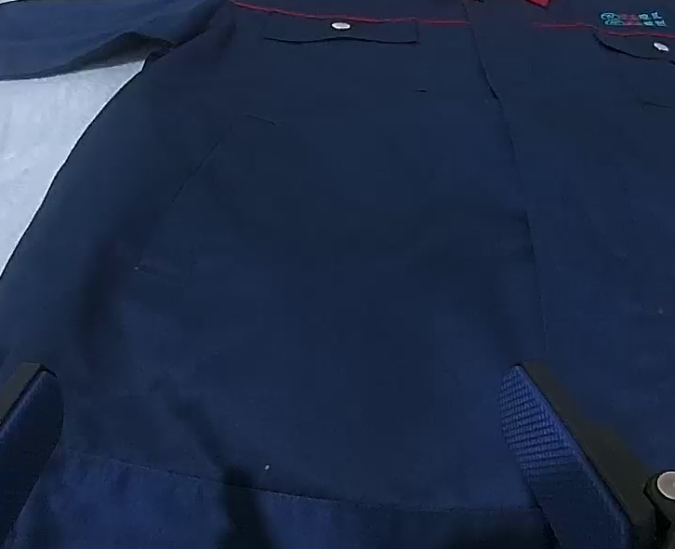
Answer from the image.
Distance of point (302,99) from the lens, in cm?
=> About 28.3 centimeters
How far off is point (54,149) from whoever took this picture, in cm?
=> About 26.6 centimeters
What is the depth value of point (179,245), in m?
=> About 0.214 meters
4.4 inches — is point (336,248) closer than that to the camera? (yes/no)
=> No
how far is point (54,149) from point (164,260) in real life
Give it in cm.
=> About 11.4 centimeters
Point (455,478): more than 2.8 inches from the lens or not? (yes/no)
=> Yes
